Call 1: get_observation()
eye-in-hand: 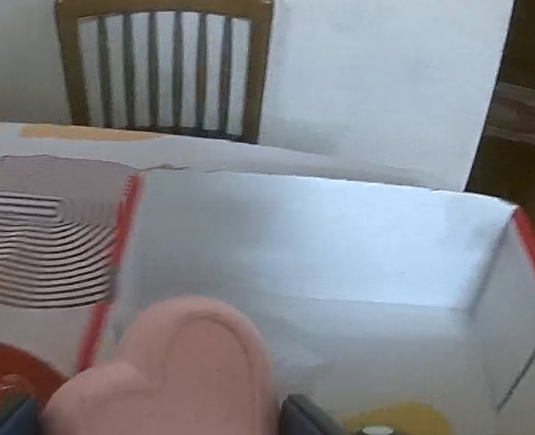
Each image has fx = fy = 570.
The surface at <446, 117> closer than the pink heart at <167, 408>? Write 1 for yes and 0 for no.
0

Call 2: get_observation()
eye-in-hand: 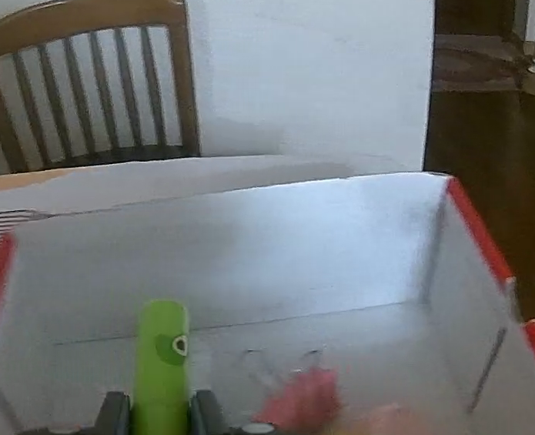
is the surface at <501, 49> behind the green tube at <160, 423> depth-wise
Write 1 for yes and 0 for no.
1

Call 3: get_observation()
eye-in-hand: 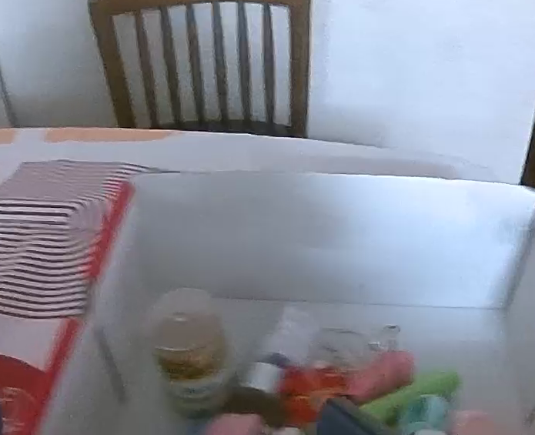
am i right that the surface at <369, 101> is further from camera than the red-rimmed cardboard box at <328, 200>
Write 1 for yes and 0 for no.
1

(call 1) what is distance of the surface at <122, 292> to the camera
12.6 in

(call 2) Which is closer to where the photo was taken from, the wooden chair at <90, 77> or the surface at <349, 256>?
the surface at <349, 256>

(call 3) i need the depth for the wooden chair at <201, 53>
48.1 in

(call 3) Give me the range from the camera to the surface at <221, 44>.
47.6 in

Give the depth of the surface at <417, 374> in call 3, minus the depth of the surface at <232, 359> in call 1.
9.1 in

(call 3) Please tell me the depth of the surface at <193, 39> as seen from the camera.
47.2 in

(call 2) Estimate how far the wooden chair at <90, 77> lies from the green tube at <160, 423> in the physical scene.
45.3 in

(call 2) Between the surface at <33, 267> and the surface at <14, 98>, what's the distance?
36.2 in

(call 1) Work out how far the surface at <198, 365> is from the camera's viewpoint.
5.2 in

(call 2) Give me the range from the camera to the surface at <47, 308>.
14.2 in

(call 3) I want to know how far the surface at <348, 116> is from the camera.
51.1 in

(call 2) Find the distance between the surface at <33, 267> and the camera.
13.3 in

